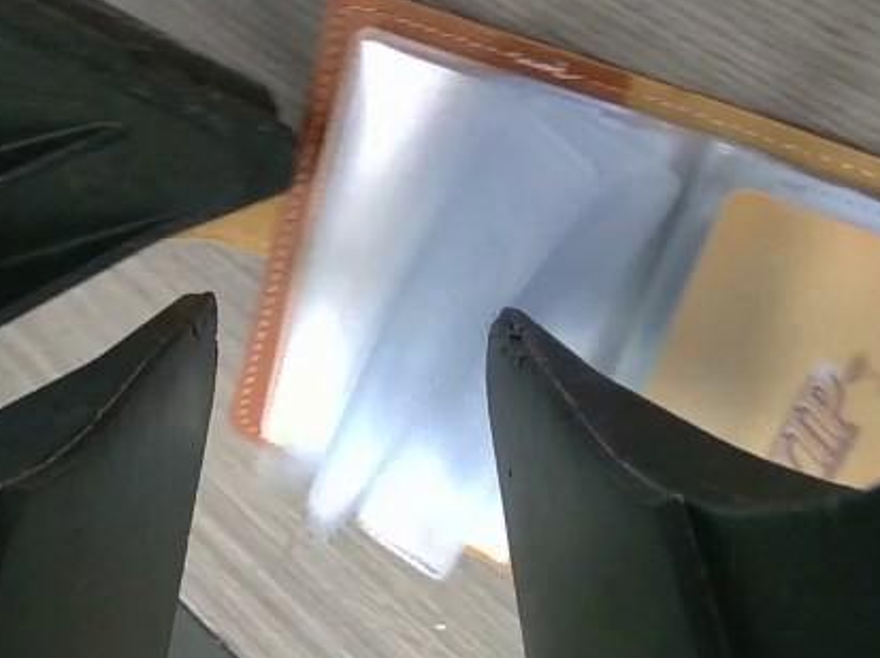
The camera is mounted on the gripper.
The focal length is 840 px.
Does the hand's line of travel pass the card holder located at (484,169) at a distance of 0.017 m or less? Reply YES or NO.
NO
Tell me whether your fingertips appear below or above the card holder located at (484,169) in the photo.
below
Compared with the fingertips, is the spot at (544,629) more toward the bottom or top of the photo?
bottom
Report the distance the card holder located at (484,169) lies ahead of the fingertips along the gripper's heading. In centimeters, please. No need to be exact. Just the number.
2
